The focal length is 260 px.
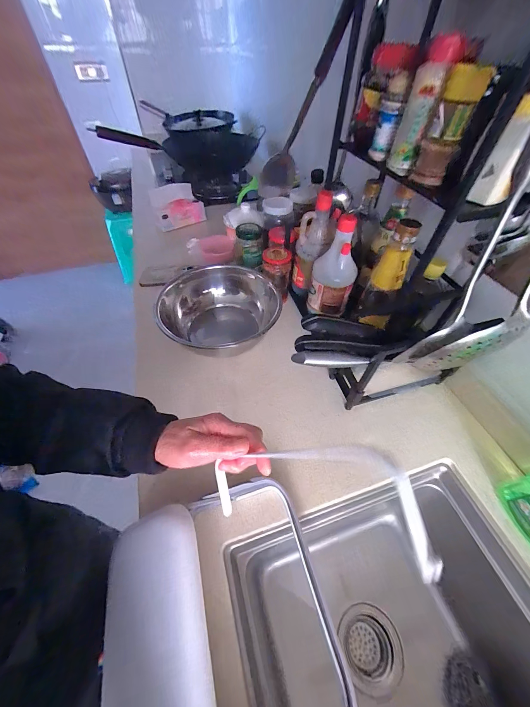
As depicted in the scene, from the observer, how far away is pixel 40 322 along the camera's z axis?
1.669m

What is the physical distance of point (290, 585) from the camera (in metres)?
0.497

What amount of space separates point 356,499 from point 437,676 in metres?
0.324

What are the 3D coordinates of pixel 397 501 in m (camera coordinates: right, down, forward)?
(0.276, 0.309, 0.553)

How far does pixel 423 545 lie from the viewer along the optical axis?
5.79 inches

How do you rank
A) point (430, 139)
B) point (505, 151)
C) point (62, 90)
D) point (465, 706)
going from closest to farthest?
point (505, 151), point (430, 139), point (465, 706), point (62, 90)

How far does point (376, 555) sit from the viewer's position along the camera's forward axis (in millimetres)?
521

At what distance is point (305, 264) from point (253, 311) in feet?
0.513

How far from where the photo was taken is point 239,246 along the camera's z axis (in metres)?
0.657

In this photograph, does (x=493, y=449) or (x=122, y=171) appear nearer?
(x=493, y=449)

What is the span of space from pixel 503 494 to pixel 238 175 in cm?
121.0

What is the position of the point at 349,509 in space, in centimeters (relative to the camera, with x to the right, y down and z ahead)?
(13.2, 24.3, 41.2)

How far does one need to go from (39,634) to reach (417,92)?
26.47 inches

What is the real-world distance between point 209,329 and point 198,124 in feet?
3.219

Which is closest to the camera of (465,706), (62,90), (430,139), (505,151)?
(505,151)

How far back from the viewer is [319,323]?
1.135 ft

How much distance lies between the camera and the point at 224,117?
1.150 m

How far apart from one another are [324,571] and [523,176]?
635 mm

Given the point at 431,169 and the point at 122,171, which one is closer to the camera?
the point at 431,169

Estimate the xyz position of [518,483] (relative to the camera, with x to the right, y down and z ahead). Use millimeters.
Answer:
(361, 185, 378)

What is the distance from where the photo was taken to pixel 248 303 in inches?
24.24

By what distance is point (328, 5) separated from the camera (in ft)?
1.161

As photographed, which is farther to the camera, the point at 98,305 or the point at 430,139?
the point at 98,305
